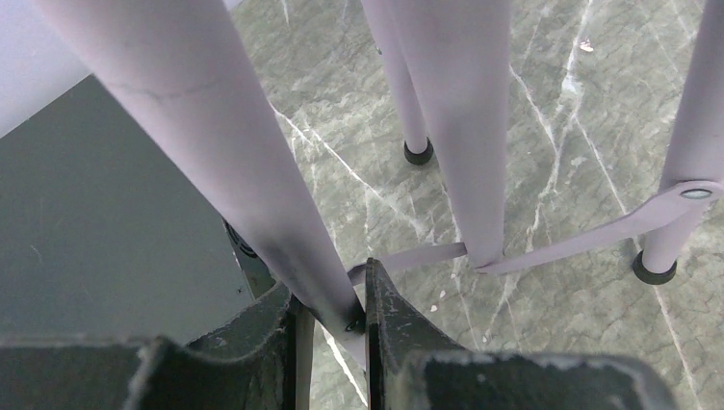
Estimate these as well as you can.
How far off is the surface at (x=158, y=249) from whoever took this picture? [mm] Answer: 290 millimetres
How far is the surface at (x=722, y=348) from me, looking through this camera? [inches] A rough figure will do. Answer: 8 inches
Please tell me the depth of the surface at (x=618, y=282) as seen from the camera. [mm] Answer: 238 millimetres
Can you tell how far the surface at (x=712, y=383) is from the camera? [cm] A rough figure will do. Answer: 21 centimetres
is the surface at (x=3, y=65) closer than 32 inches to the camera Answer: Yes
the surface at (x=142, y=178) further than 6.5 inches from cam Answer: Yes
